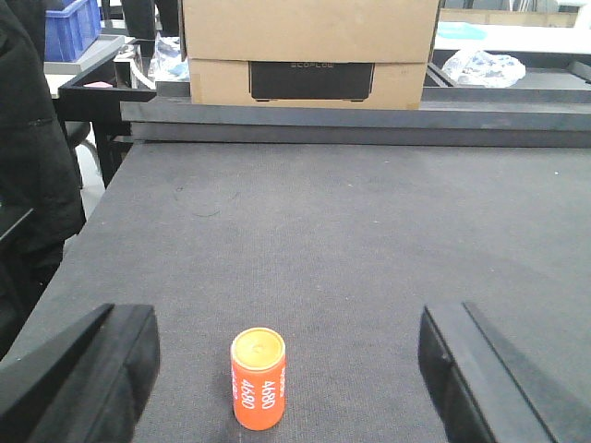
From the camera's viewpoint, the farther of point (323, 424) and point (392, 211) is point (392, 211).
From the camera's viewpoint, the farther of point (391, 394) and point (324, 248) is point (324, 248).
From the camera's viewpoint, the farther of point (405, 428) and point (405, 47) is point (405, 47).
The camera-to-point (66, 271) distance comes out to 0.569 m.
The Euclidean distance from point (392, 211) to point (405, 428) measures 0.360 m.
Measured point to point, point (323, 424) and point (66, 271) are 0.366 m apart.
